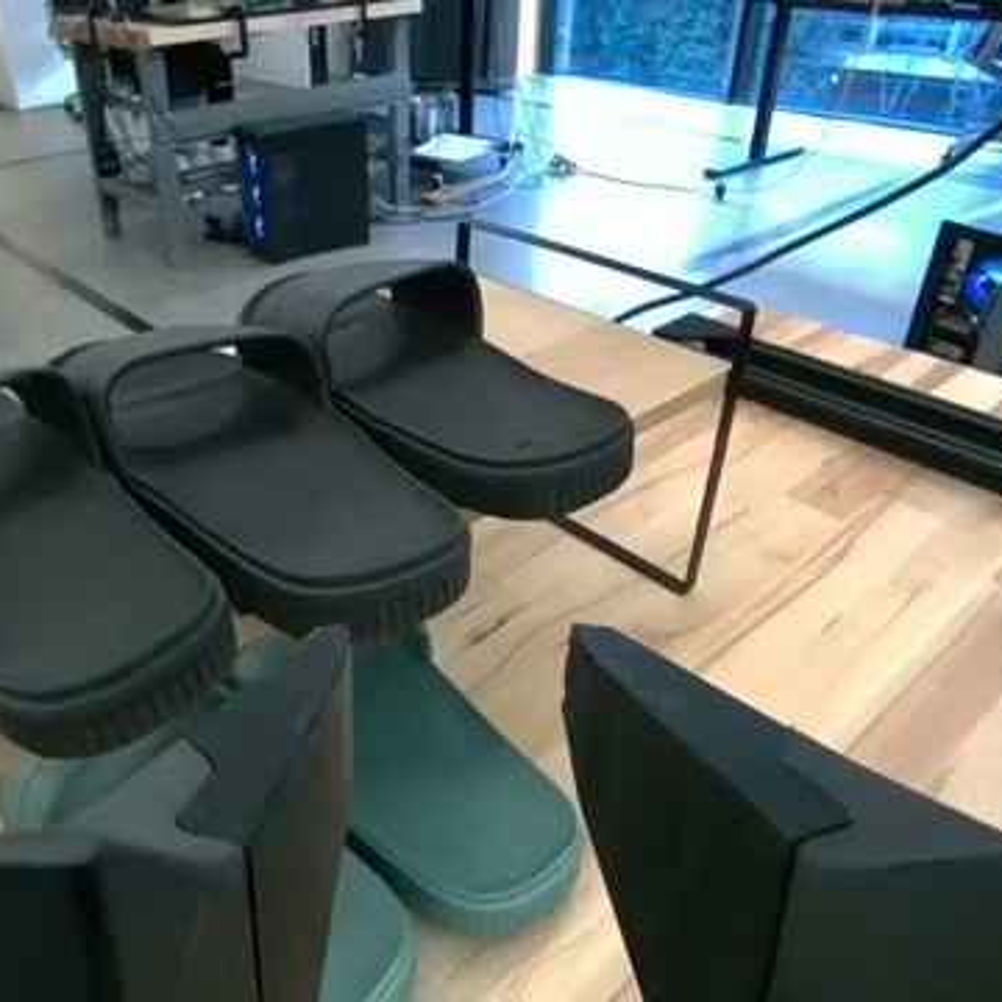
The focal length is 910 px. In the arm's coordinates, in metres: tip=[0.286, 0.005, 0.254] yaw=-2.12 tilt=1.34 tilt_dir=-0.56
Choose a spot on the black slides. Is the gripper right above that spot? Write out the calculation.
Black slides: at (237, 502)
Going straight down, the gripper lands: below the picture
Error right in the picture ≈ -0.057 m
Error up in the picture ≈ 0.182 m
Picture right, in the arm's axes = (cos(yaw), sin(yaw)) = (cos(-2.12), sin(-2.12)) = (-0.522, -0.853)
Picture up, in the arm's axes = (-sin(yaw), cos(yaw)) = (0.853, -0.522)
Move = error right × picture right + error up × picture up = -0.057 × (-0.522, -0.853) + 0.182 × (0.853, -0.522) = (0.185, -0.046) m
Target = tip + move = (0.286, 0.005) + (0.185, -0.046) = (0.471, -0.041) m
Length of the move = √(0.185² + (-0.046)²) = 0.191 m
Lined up (within 0.02 m)? 0.191 ≥ 0.02, so no
